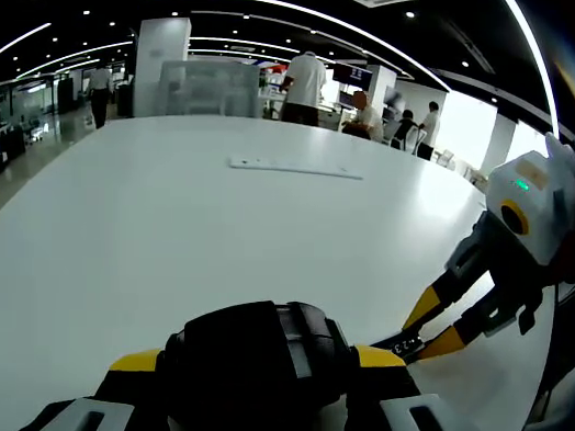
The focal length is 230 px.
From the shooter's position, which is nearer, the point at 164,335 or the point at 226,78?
the point at 164,335

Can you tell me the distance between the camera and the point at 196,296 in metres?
0.169

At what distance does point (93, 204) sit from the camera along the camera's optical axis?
23.6 cm

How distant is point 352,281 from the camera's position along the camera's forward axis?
22.4cm

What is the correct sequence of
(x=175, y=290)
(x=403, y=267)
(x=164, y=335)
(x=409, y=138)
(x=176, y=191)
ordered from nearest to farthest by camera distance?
1. (x=164, y=335)
2. (x=175, y=290)
3. (x=403, y=267)
4. (x=176, y=191)
5. (x=409, y=138)

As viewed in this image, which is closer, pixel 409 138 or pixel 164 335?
pixel 164 335

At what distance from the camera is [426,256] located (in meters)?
0.300

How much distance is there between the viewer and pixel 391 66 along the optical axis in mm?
5086

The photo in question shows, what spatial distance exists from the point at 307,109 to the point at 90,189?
8.947 ft

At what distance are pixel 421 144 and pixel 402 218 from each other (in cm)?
409.8

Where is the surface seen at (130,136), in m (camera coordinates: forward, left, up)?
(0.509, 0.424, 0.231)

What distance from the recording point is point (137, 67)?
10.933 feet

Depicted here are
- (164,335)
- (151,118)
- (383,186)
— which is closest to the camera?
(164,335)

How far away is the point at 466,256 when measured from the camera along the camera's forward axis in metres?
0.155

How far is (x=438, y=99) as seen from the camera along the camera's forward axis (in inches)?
184.61

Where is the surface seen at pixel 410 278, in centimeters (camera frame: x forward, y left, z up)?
(24.9, -15.3, -7.2)

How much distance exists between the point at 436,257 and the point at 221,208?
325 millimetres

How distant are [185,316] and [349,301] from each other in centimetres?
14.4

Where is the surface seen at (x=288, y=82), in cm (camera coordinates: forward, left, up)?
(258.7, -4.0, 167.2)

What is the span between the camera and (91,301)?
13.1cm

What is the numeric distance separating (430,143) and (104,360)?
4740 millimetres

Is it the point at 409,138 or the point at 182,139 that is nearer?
the point at 182,139

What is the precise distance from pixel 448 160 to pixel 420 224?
17.704 ft
